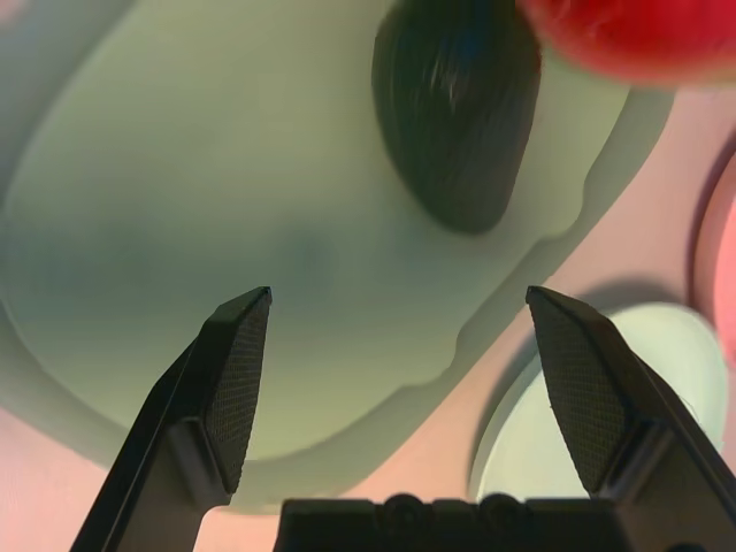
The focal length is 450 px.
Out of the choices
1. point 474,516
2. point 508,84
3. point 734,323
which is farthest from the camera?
point 734,323

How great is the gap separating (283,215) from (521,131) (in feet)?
0.372

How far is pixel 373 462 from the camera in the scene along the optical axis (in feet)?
0.708

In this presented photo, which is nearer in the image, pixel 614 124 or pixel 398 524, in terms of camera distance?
pixel 398 524

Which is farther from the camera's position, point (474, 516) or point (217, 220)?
point (217, 220)

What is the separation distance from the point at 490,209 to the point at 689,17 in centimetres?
10.8

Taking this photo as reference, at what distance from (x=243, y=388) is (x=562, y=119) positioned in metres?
0.187

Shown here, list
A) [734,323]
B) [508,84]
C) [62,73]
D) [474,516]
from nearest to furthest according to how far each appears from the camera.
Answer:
[474,516] < [62,73] < [508,84] < [734,323]

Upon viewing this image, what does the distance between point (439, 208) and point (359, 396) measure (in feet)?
0.300

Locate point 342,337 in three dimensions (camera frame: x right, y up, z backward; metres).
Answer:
(-0.009, -0.027, -0.197)

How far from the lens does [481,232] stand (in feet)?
0.684

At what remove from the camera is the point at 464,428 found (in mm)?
234

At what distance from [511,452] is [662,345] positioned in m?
0.106

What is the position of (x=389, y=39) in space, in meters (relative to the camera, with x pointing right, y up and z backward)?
(0.011, 0.092, -0.176)

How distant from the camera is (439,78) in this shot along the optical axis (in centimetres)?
18.6

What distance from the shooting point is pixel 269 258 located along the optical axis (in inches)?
7.10

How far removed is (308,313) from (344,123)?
0.078 meters

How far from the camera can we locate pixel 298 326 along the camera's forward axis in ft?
0.622

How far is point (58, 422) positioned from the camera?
0.172 metres

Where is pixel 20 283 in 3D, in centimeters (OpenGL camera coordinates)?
(-12.0, -0.3, -15.7)

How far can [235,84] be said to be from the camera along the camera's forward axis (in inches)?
6.36

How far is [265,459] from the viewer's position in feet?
0.649

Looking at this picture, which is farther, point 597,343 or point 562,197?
point 562,197
